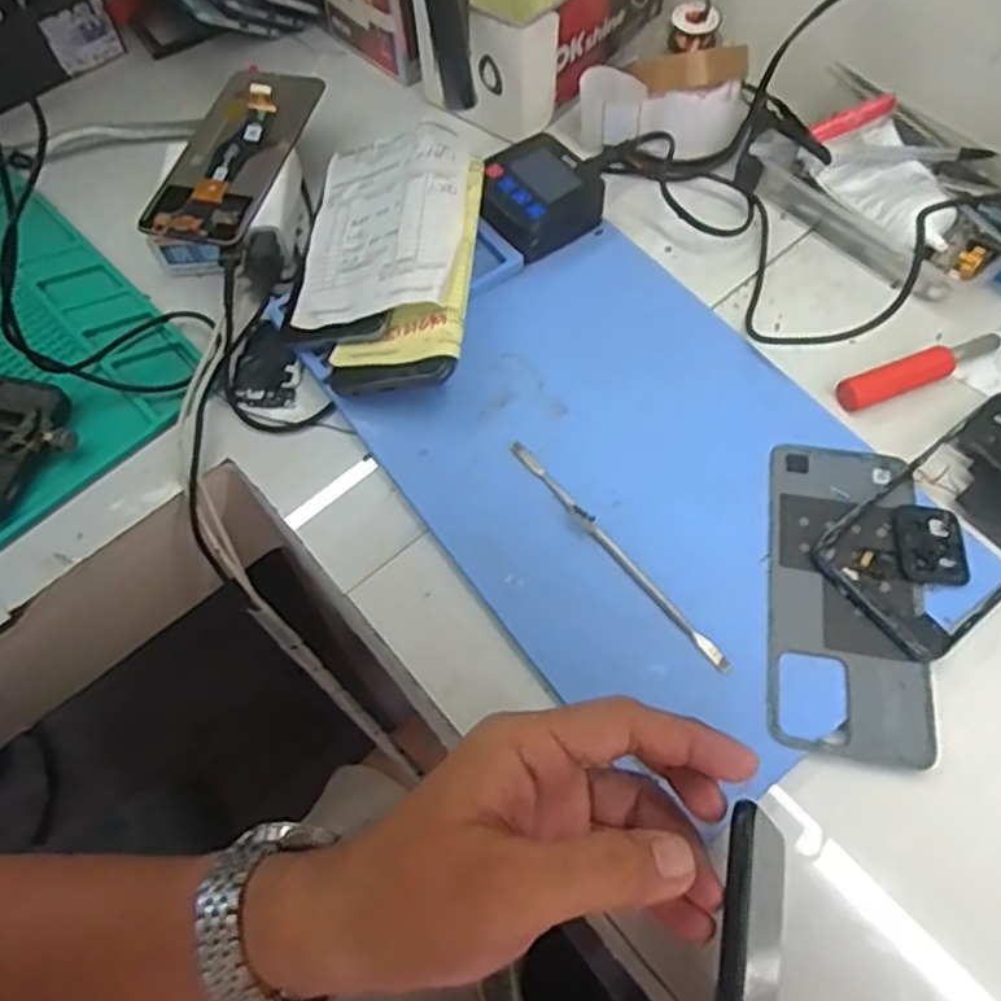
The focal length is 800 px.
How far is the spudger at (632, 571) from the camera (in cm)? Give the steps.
Opposite edges: (511, 444), (727, 671)
True size ≈ 16.1 cm
Apparent size = √((727 - 511)² + (671 - 444)²) = 313 px
Distance = focal length · true size / apparent size = 800 · 16.1 / 313 = 41.2 cm
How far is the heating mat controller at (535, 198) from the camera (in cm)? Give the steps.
Opposite edges: (486, 223), (591, 165)
True size ≈ 7.9 cm
Apparent size = √((591 - 486)² + (223 - 165)²) = 120 px
Distance = focal length · true size / apparent size = 800 · 7.9 / 120 = 52.7 cm
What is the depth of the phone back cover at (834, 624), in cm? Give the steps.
Opposite edges: (848, 451), (848, 762)
True size ≈ 15.5 cm
Apparent size = 762 - 451 = 311 px
Distance = focal length · true size / apparent size = 800 · 15.5 / 311 = 39.9 cm
